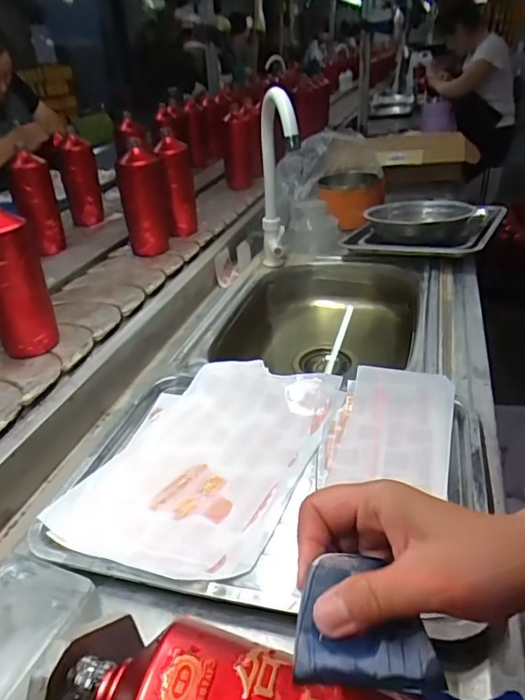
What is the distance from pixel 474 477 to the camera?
0.453 metres

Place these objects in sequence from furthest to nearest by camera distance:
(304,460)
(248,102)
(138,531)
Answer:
(248,102) > (304,460) > (138,531)

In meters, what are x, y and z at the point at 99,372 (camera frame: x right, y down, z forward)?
(-0.212, 0.029, 0.665)

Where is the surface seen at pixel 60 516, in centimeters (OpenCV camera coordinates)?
(-18.4, 15.2, 46.8)

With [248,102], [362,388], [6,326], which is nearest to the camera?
[362,388]

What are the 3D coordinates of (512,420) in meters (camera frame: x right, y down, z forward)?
(0.587, 0.165, 1.206)

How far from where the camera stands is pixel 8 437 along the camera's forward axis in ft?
1.821

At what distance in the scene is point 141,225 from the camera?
98.2 cm

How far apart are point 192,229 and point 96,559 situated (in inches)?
32.41

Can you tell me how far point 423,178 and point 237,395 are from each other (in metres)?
1.064

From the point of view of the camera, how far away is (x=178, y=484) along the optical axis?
0.504 m

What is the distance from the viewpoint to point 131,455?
54.5cm

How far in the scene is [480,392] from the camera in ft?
1.908

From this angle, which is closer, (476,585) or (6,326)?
(476,585)

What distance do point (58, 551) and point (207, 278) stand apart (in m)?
0.608

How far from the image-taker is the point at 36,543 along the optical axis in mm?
443

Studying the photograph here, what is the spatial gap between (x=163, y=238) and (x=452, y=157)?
0.866 metres

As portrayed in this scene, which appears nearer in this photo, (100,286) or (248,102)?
(100,286)

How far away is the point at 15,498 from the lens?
0.527 m

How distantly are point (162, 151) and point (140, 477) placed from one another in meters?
0.731

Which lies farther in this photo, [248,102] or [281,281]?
[248,102]

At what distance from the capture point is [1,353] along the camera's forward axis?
71.7 cm

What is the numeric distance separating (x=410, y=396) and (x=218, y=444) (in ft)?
0.716
